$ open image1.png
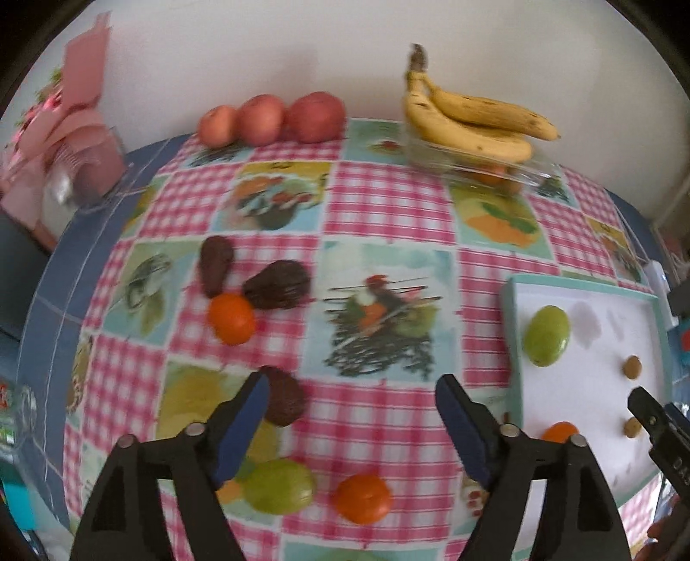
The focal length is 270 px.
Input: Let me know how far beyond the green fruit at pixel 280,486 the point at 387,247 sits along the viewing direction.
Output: 0.101 metres.
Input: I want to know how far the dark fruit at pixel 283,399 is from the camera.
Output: 0.154 metres.
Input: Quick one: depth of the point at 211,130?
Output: 0.281 metres.
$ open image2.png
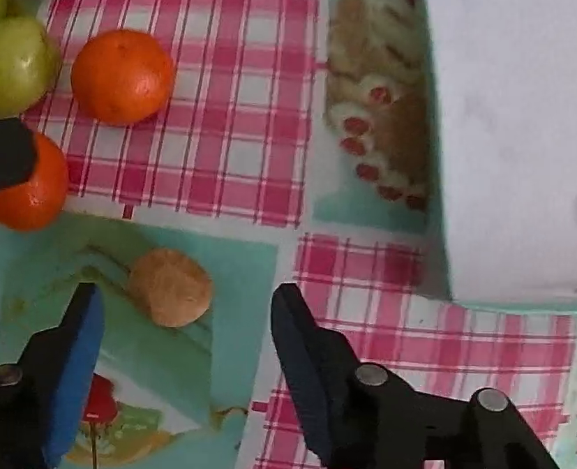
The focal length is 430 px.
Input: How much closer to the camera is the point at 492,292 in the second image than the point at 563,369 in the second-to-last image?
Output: 0.028 metres.
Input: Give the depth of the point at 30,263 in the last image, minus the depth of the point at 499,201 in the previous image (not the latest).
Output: -0.112 metres.
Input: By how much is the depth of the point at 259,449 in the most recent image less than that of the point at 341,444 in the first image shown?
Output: 0.027 metres.
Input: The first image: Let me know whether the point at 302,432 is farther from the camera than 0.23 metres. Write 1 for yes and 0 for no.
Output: 0
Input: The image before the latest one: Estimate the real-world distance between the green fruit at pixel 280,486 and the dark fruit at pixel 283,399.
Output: 0.055 metres.
